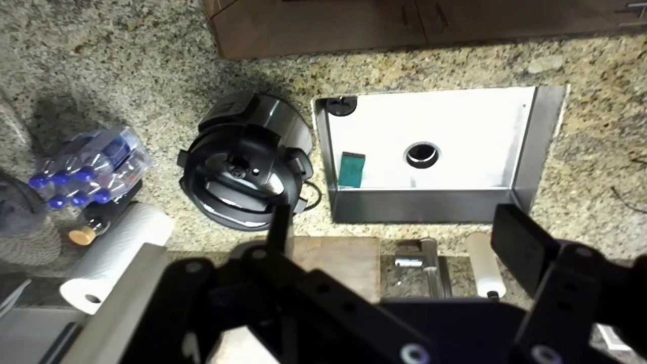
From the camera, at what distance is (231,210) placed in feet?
2.150

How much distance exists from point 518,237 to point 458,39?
0.708m

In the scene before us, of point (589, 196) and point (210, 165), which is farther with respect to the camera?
point (589, 196)

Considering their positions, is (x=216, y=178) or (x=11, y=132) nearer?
(x=216, y=178)

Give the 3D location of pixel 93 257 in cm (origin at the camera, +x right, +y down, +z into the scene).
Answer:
(-56.2, 18.0, 89.6)

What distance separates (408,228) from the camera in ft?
3.322

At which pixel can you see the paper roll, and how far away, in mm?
(122, 253), 919 mm

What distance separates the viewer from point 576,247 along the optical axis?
0.391 feet

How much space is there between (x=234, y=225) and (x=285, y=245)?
61.7 centimetres

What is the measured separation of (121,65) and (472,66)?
73.6 centimetres

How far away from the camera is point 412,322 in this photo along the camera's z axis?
8.7 cm

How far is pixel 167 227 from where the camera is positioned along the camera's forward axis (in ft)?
3.484

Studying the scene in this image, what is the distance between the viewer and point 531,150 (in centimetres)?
92.4

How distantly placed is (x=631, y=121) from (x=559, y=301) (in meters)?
0.906

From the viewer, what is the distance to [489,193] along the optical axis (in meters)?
1.070

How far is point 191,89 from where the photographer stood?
0.818m

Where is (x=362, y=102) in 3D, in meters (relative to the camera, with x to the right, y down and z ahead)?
(0.093, -0.207, 0.955)

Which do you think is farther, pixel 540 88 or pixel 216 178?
pixel 540 88

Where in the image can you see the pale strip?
(127, 304)

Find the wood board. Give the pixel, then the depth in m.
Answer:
(336, 263), 0.971 m
